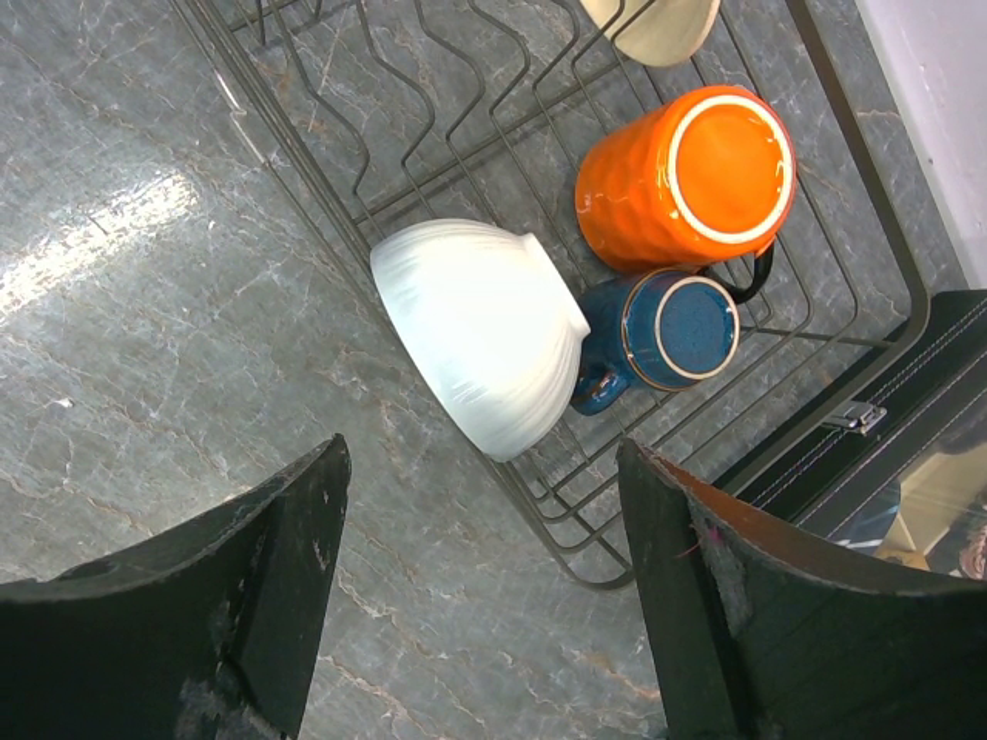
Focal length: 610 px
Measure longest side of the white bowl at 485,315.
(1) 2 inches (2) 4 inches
(2) 4 inches
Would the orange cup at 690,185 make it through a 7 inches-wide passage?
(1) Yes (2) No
(1) Yes
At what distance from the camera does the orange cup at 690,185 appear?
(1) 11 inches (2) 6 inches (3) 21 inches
(1) 11 inches
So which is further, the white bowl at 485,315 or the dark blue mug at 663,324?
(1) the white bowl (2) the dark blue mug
(2) the dark blue mug
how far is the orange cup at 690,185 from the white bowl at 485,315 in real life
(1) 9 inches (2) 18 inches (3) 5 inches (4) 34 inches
(3) 5 inches
